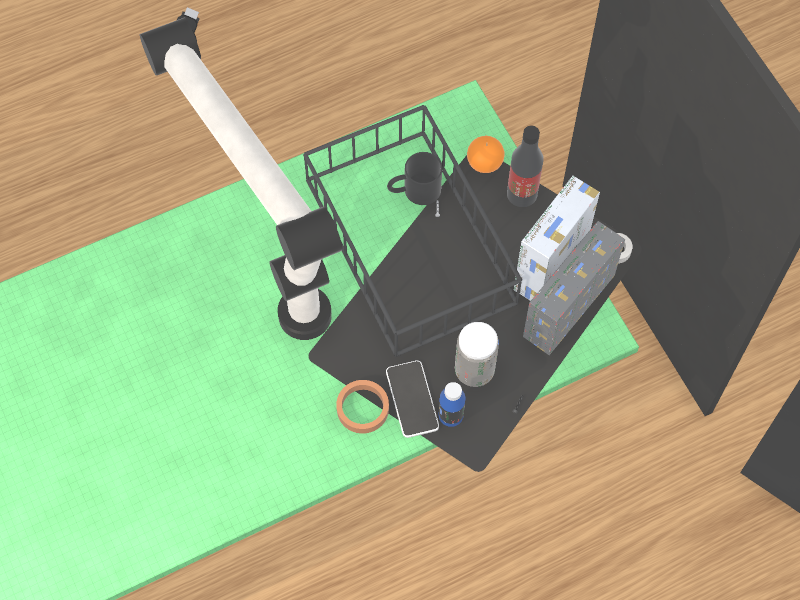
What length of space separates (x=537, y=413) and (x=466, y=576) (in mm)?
420

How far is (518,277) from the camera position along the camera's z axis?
281.3cm

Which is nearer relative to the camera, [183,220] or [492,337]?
[492,337]

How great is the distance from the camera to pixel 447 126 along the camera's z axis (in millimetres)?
3073

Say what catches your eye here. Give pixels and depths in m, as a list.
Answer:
- phone (412, 399): 2.818 m

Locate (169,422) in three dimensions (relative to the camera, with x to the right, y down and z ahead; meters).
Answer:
(-0.421, 0.224, 2.807)

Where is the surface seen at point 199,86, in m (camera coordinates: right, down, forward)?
(-0.336, -0.358, 2.575)

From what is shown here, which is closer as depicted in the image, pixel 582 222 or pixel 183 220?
pixel 582 222

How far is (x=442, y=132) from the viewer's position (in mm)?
3067

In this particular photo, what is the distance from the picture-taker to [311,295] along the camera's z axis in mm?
2761

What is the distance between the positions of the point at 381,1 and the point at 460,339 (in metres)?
1.573

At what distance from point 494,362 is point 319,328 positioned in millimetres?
335

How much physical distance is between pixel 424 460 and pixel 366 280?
773 mm

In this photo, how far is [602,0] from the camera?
3091 mm

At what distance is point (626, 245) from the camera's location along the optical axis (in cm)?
294.0

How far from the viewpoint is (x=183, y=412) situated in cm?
281.6

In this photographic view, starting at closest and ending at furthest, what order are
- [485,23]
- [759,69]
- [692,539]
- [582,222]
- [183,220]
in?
[759,69], [582,222], [183,220], [692,539], [485,23]

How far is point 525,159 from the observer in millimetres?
2850
